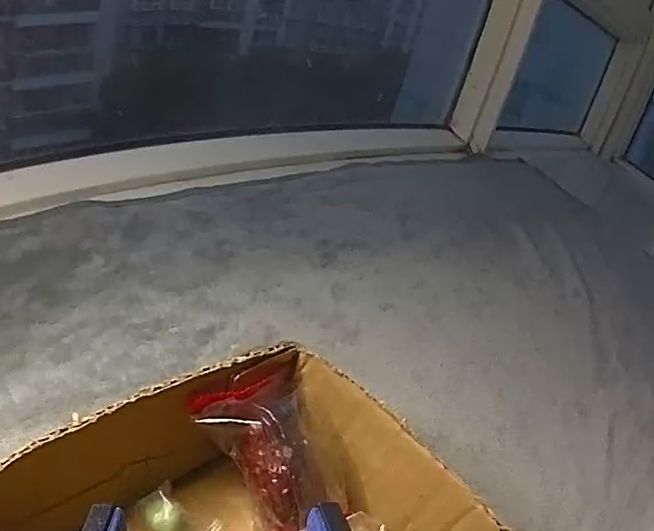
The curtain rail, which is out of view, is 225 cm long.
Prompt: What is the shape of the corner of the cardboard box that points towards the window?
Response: The corner is angular, formed by two straight walls meeting at an edge.

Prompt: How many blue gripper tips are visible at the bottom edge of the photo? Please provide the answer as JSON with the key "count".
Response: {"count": 2}

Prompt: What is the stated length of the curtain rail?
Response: 225 cm

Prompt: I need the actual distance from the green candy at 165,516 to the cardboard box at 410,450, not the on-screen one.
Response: 0.101 m

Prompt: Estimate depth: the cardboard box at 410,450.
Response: 0.206 m

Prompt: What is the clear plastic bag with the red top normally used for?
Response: Storing and protecting small items

